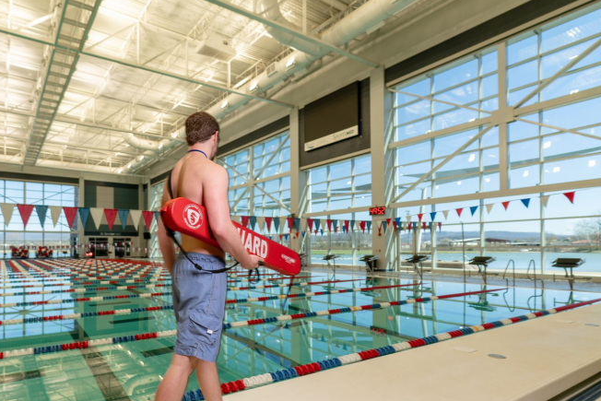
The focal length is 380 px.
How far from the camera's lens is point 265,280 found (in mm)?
9734

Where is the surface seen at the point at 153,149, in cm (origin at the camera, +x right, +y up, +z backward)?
(-802, 270, -1983)

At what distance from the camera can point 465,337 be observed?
3304 millimetres

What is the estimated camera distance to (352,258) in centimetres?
1594

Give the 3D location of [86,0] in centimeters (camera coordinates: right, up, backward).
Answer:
(-502, 461, -868)

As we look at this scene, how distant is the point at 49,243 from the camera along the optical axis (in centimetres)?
2365

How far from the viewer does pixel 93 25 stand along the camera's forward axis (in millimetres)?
11430

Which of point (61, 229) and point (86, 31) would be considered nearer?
point (86, 31)

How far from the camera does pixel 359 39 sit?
542 inches

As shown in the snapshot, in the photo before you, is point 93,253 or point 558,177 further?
point 93,253

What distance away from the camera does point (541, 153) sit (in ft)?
36.5

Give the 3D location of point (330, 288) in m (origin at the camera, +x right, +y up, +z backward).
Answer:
(0.60, -1.98, -8.46)

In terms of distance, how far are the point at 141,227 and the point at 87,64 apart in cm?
1669

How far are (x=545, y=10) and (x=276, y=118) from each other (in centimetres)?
964

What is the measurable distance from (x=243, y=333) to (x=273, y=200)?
1389 centimetres

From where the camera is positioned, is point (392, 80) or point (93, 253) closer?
point (392, 80)

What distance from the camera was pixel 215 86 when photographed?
1274 cm

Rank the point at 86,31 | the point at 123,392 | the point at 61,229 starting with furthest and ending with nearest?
1. the point at 61,229
2. the point at 86,31
3. the point at 123,392

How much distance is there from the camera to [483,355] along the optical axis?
2.75m

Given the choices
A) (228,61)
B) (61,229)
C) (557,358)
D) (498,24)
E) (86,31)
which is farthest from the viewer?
(61,229)

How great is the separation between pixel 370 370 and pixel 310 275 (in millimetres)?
9544

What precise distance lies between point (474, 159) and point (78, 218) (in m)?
23.2

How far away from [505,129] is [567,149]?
152 cm
